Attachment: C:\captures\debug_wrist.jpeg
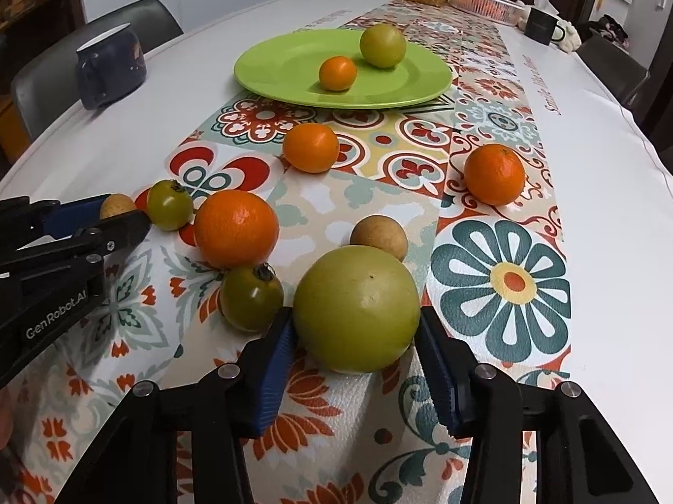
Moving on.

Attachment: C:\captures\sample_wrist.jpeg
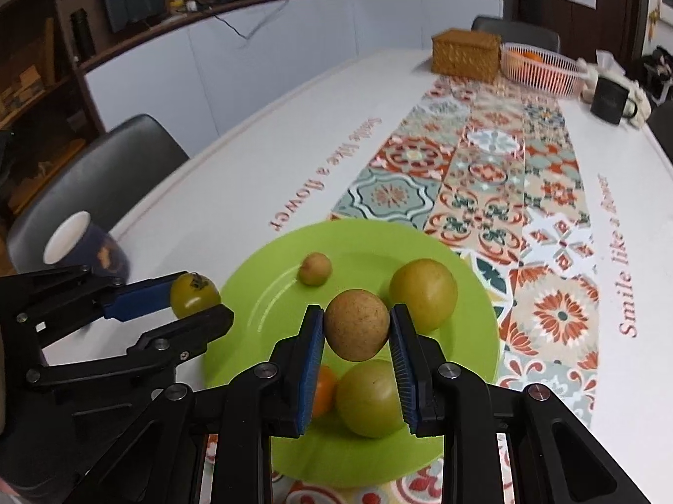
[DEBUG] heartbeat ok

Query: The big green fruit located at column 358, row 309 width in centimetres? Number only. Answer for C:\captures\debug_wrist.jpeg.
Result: 4.4
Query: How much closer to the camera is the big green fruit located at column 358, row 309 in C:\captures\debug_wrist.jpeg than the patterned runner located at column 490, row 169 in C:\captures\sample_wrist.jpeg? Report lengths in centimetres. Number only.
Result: 26.4
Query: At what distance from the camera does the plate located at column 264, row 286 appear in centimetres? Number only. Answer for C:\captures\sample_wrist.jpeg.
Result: 24.3
